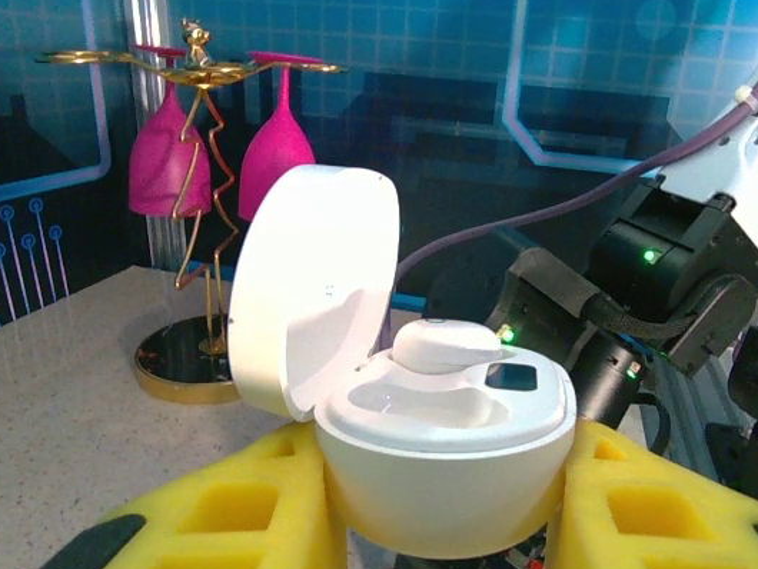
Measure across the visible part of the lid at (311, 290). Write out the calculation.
Physical size ≈ 3.6 cm
Endpoints: (286, 417), (336, 167)
Apparent size = √((336 - 286)² + (417 - 167)²) = 255 px
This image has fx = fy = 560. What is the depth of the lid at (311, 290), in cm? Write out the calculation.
Depth = focal length × physical size / apparent size = 560 × 3.6 / 255 = 7.9 cm
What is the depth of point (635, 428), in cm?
52.2
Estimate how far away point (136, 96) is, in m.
0.771
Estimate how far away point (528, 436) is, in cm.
7.1
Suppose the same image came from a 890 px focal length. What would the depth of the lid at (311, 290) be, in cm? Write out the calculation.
Depth = focal length × physical size / apparent size = 890 × 3.6 / 255 = 12.6 cm
